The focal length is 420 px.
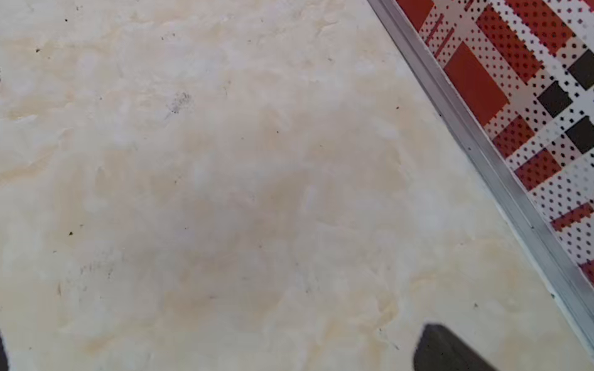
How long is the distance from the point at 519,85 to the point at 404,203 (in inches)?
5.76

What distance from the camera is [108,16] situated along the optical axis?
0.349m

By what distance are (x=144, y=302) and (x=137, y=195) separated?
2.71 inches

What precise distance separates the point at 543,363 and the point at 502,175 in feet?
0.500

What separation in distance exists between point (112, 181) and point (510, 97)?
334 mm

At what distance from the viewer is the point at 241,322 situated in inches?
10.89

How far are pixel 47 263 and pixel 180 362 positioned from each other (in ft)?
0.344

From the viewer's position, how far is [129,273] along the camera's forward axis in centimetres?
27.2

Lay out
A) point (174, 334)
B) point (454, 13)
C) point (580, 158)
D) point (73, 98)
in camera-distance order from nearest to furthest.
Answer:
1. point (174, 334)
2. point (73, 98)
3. point (580, 158)
4. point (454, 13)

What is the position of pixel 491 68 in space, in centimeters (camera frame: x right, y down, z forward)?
(16.3, -9.8, 40.3)

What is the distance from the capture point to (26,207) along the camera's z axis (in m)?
0.272

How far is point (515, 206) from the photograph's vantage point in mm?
386

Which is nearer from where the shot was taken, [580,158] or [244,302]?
[244,302]

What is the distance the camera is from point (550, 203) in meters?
0.400

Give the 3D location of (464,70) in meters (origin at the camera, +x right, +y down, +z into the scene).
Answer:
(0.152, -0.105, 0.431)

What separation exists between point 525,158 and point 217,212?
26.8 centimetres

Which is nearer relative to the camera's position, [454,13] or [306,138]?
[306,138]

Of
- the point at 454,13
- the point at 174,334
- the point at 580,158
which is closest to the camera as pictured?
the point at 174,334

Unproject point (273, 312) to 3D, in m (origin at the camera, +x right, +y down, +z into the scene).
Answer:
(-0.018, 0.073, 0.283)

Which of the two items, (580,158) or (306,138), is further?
(580,158)

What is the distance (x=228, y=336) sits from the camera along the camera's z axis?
0.272 metres

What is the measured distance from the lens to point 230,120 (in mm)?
330

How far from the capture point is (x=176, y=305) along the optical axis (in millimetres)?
271
